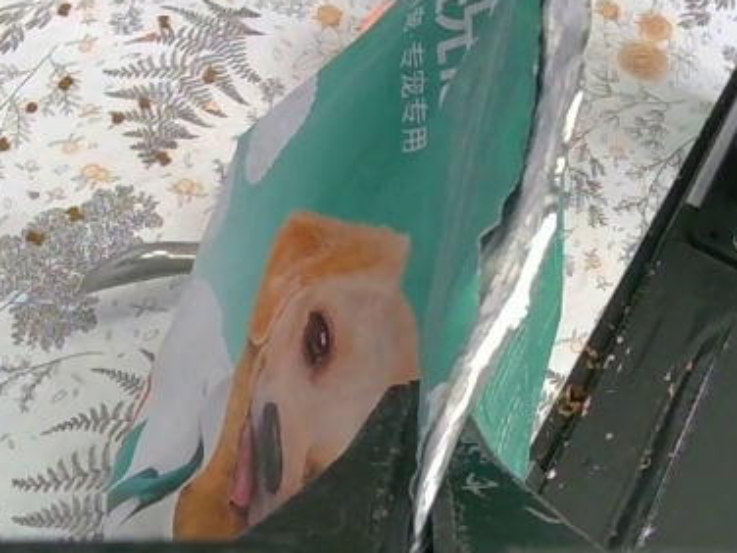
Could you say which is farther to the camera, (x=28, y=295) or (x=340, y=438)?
(x=28, y=295)

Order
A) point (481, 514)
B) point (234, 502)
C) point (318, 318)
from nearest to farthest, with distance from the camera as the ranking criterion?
1. point (481, 514)
2. point (318, 318)
3. point (234, 502)

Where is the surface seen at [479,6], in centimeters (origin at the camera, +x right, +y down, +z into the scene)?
(2.7, -6.4, 20.0)

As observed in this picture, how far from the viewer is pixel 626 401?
495 millimetres

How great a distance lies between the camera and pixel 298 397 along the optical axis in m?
0.20

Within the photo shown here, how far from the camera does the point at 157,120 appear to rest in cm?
57.9

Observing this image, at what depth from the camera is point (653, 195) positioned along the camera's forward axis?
57.4 cm

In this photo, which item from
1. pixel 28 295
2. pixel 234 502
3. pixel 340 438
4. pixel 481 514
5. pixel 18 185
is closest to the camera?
pixel 481 514

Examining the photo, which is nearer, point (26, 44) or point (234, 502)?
point (234, 502)

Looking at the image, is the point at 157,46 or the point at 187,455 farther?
the point at 157,46

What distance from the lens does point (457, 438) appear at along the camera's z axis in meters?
0.11

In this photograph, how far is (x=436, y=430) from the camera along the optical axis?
107mm

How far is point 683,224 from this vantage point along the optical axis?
21.94 inches

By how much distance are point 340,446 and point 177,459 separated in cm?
11.1

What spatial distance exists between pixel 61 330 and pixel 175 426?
23.9 centimetres

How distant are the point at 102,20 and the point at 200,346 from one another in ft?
1.37

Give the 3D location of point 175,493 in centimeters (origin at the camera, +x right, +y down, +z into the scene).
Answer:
(-5.8, 6.6, 25.8)

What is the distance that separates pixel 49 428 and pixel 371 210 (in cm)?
33.3

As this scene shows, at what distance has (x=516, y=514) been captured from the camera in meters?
0.09

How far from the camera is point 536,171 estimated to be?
118mm

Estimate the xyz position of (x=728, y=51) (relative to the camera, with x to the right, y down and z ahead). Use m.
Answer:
(0.285, -0.177, 0.648)

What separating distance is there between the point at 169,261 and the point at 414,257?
0.36 meters

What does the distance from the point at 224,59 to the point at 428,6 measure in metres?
0.42
